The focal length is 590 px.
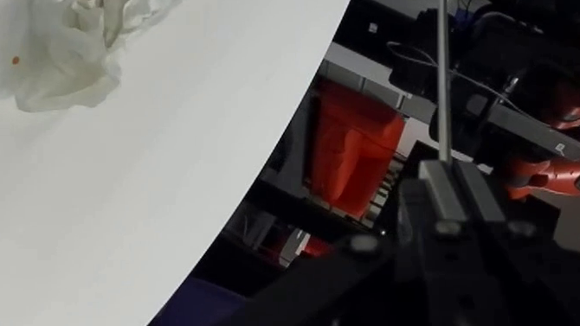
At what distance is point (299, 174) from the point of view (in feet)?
16.661

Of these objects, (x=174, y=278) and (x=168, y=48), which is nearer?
(x=168, y=48)

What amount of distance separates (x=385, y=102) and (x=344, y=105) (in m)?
0.304

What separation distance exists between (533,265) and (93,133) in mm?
408

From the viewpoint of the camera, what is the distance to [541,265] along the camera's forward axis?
113 millimetres

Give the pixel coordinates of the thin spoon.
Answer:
(441, 35)

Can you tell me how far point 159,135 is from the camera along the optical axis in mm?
576

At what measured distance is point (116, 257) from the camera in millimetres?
621

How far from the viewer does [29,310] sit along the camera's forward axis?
506mm

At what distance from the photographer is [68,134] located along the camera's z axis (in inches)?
17.30

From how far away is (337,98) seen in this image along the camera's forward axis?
431.6 cm

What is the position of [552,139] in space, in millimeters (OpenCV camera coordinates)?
(902, -80, 1971)

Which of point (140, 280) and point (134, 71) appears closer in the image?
point (134, 71)

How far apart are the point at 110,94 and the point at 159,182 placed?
0.586 ft

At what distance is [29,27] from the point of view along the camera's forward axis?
35.0cm

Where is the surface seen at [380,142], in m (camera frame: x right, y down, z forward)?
(0.682, -0.157, 4.397)

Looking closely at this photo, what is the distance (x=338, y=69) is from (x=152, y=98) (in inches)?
148.45
